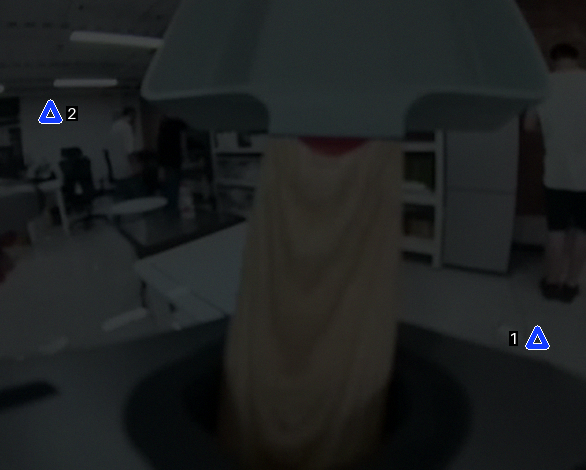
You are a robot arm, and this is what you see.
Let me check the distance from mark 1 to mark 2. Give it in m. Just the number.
8.25
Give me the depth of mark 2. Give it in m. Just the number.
4.70
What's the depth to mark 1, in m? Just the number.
1.29
